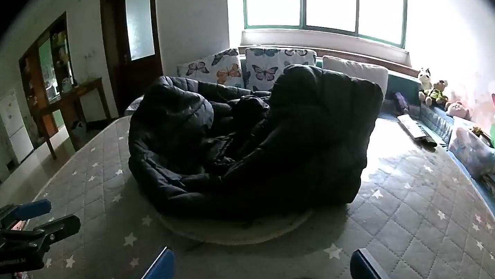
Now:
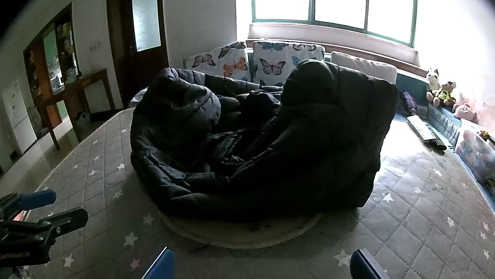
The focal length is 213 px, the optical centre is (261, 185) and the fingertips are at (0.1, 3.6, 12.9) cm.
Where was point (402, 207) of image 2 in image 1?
[391, 202]
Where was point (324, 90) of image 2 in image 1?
[309, 92]
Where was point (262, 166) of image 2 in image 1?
[252, 165]
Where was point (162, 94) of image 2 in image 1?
[158, 101]
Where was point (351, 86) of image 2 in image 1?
[334, 87]
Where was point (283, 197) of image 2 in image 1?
[273, 194]
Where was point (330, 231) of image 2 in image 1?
[320, 226]
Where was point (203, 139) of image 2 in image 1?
[198, 143]
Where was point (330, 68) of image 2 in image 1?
[313, 71]
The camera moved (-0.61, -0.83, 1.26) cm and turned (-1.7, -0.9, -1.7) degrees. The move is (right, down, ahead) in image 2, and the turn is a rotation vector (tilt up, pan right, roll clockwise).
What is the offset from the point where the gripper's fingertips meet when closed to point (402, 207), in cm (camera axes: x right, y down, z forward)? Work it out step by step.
Match in image 1: (391, 202)
Lens distortion: too large to triangulate
Estimated depth ≈ 26.2 cm
Right of the camera ≈ 20.5 cm
Down from the camera ≈ 3.3 cm
Offset = (right, down, depth) - fingertips = (20.5, 3.3, 26.2) - (0.1, 3.6, 12.9) = (20.4, -0.3, 13.3) cm
Between the fingers? no
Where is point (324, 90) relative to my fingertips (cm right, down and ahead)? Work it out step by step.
Match in image 1: (309, 92)
Lens distortion: too large to triangulate
Estimated depth ≈ 19.4 cm
Right of the camera ≈ 6.3 cm
Down from the camera ≈ -9.6 cm
Offset = (right, down, depth) - fingertips = (6.3, -9.6, 19.4) - (0.1, 3.6, 12.9) = (6.2, -13.2, 6.5) cm
Between the fingers? no
